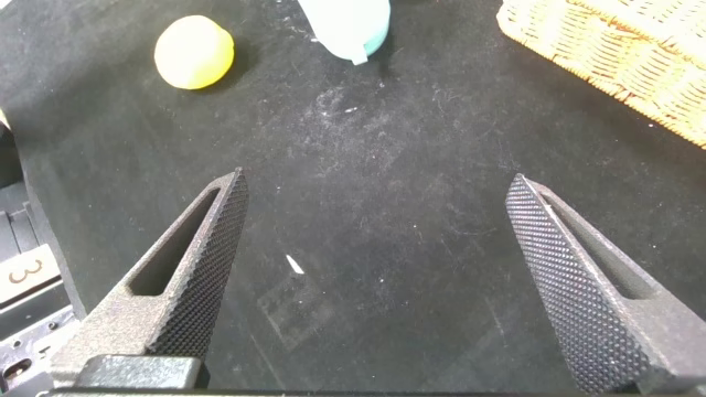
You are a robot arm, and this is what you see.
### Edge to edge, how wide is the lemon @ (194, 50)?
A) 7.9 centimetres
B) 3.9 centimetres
A)

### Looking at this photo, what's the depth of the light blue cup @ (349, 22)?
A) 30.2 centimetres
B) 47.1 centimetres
A)

